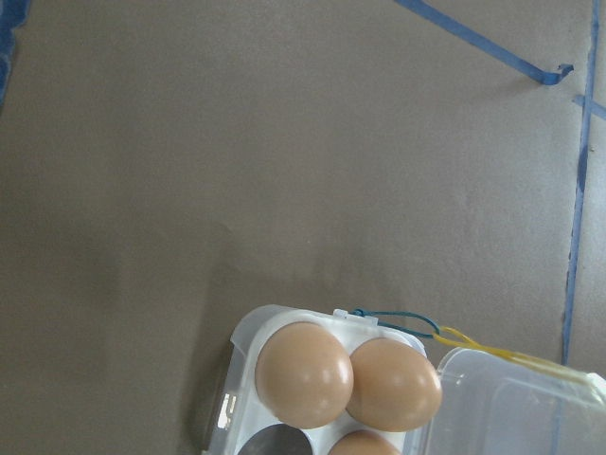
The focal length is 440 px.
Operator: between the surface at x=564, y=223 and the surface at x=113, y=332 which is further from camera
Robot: surface at x=564, y=223
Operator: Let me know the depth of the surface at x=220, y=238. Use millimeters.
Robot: 231
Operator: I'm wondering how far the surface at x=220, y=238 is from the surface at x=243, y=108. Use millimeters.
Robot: 72
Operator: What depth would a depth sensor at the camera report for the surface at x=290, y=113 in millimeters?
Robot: 253
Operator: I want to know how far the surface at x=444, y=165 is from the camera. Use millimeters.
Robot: 310
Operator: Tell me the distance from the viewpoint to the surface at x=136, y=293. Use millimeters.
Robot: 211
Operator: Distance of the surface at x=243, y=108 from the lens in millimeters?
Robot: 240
